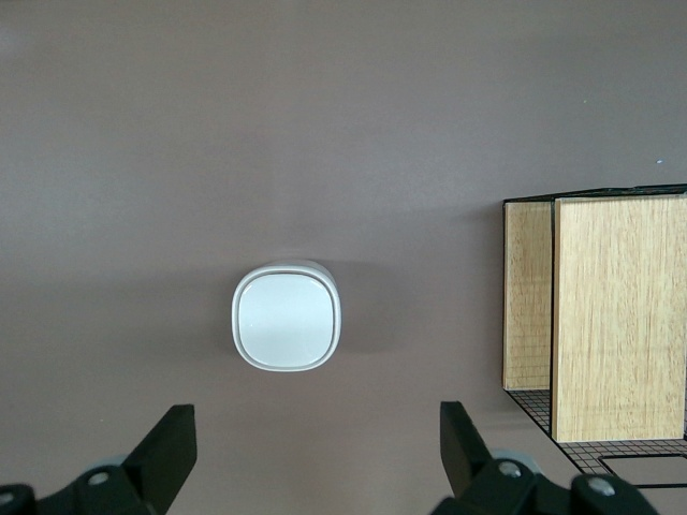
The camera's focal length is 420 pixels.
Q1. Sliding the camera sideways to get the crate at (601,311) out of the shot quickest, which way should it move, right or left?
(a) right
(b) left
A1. b

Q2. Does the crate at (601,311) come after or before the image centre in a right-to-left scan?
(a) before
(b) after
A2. a

